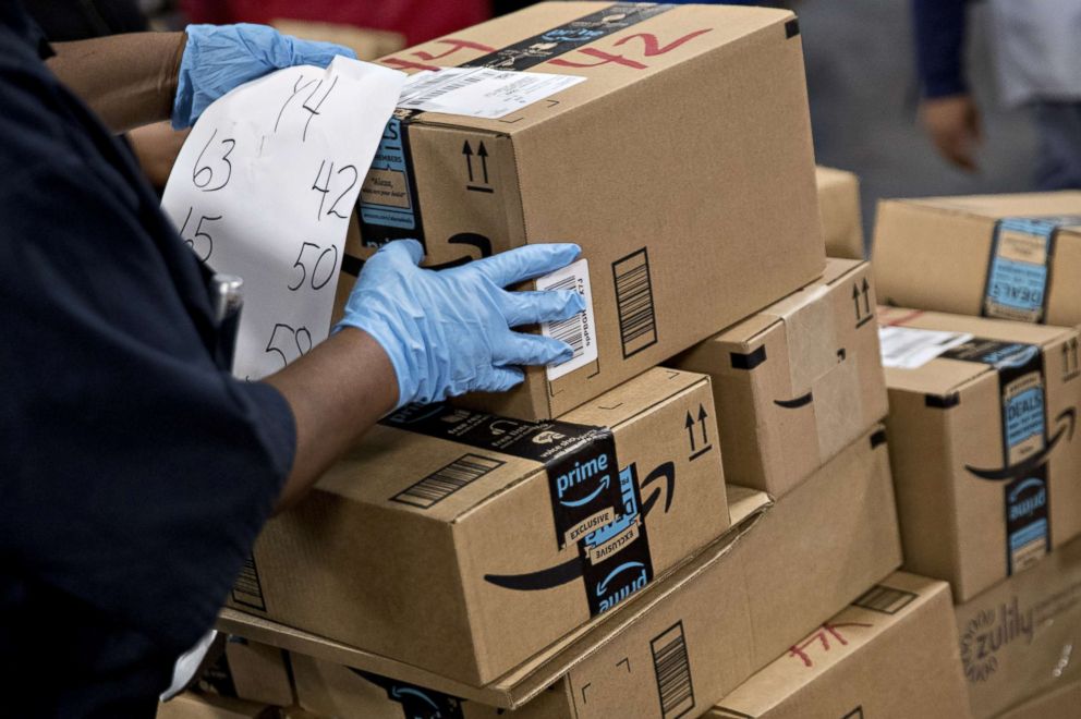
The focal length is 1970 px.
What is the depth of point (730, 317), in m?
1.55
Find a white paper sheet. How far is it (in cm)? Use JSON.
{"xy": [281, 196], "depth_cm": 145.6}
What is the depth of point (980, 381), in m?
1.69
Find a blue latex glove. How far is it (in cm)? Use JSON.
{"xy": [459, 318], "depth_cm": 138.6}
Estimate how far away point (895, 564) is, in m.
1.73
